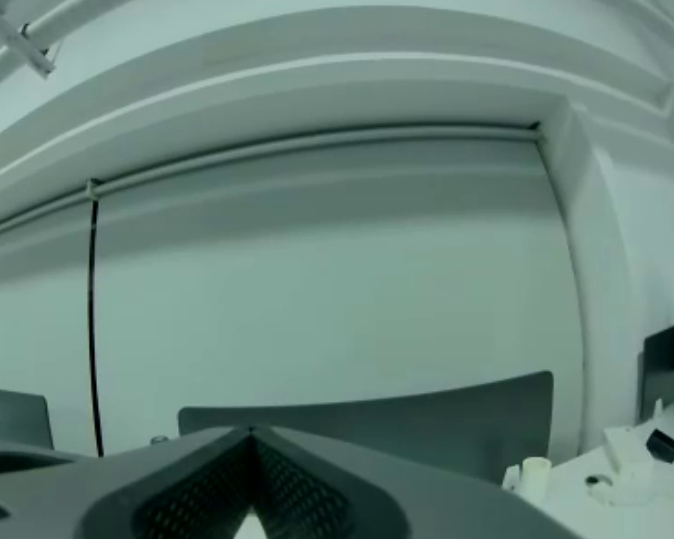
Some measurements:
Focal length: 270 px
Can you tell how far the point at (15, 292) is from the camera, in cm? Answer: about 68.1 cm
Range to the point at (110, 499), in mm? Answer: about 34 mm
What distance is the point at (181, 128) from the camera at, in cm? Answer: about 72.5 cm
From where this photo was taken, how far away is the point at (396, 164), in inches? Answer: about 35.6 in
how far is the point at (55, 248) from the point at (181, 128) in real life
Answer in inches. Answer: about 29.3 in
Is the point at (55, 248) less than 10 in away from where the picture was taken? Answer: nope
